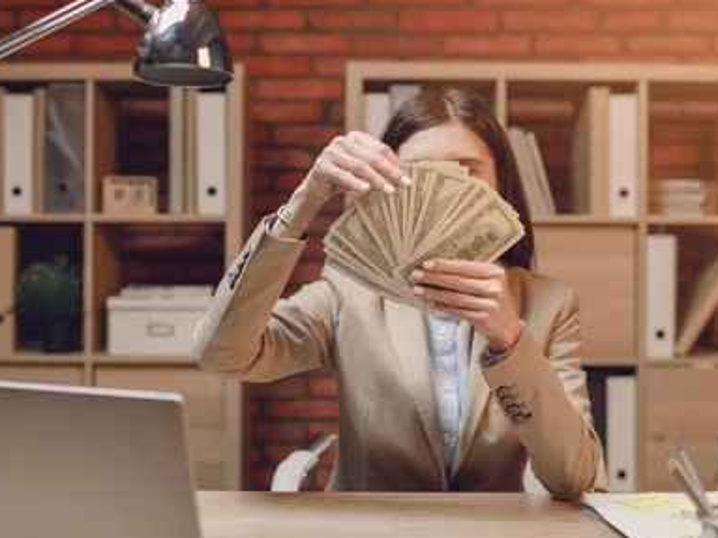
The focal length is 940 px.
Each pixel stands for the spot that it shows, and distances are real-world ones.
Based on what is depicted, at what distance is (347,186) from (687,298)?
1785mm

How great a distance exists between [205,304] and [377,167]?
1.34 meters

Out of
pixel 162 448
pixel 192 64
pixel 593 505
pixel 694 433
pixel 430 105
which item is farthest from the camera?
pixel 694 433

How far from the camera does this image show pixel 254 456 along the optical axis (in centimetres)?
300

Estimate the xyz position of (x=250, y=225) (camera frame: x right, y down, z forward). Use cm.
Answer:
(-33, -13, 289)

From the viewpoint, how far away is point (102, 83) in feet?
8.73

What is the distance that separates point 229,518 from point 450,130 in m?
0.81

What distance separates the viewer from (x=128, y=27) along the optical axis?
3039 millimetres

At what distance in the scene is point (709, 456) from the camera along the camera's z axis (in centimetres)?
261

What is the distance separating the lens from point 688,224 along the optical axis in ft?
8.58

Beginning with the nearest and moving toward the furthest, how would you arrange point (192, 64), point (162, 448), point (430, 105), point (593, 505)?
point (162, 448) → point (192, 64) → point (593, 505) → point (430, 105)

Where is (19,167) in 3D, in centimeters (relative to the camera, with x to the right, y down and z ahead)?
(-94, -28, 260)

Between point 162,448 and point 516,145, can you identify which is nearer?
point 162,448

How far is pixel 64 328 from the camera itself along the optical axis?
2.61 meters

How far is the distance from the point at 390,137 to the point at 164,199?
4.47 feet

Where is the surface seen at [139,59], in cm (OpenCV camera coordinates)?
(-26, -25, 110)

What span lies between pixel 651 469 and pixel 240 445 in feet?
3.70

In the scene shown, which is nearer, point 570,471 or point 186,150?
point 570,471

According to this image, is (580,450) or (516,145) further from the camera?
(516,145)

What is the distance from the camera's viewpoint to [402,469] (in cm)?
159

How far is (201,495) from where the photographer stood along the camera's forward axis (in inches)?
53.0

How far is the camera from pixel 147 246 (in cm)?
293

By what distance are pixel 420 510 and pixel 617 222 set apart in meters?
1.51
